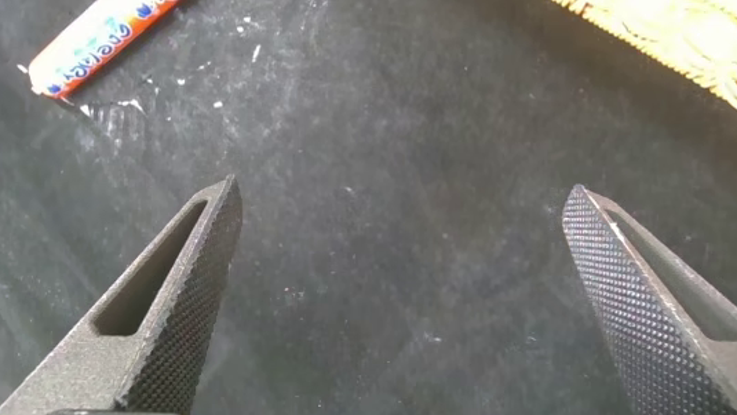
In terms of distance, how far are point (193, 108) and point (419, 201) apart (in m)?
0.16

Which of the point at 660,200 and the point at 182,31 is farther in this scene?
the point at 182,31

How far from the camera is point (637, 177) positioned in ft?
0.70

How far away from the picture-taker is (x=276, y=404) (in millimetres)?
269

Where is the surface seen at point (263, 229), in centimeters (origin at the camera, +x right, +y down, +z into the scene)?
(-6.5, 1.4, 27.7)

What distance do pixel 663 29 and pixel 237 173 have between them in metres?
0.23

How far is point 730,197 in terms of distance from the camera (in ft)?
0.67

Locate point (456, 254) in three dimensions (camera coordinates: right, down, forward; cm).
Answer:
(4.7, 2.5, 24.0)

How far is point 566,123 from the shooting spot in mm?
226

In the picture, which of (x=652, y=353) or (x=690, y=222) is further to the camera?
(x=690, y=222)

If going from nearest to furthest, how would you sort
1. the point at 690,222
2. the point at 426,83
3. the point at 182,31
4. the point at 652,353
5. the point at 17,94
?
the point at 652,353, the point at 690,222, the point at 426,83, the point at 182,31, the point at 17,94

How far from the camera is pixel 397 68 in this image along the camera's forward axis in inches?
10.04

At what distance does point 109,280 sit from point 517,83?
294 mm

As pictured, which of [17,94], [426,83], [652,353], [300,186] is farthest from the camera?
[17,94]

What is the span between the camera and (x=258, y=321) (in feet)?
0.90

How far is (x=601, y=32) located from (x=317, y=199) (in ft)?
0.57

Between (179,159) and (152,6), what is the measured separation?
9.9 cm

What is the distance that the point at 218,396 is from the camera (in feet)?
0.92

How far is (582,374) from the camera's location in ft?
0.72

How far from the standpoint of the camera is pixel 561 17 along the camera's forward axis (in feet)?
0.75

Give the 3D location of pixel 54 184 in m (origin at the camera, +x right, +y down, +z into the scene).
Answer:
(-0.233, -0.017, 0.330)

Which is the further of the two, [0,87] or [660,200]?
[0,87]

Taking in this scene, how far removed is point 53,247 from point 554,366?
1.140 ft
